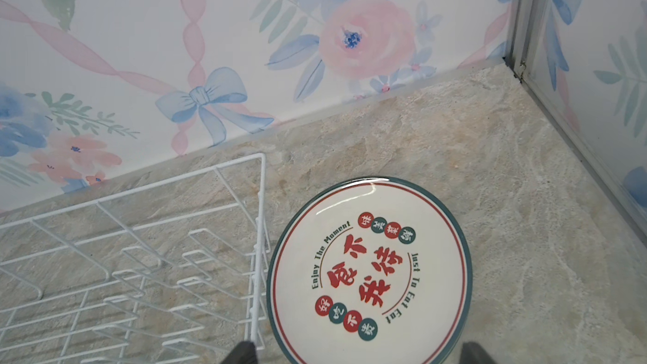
Question: Where is the top plate at (369,283) left-right relative to the gripper fingers, and how far?
Answer: right 15 millimeters

Question: What's the along-axis gap between the gripper tips and the top plate at (369,283)?
Answer: roughly 170 millimeters

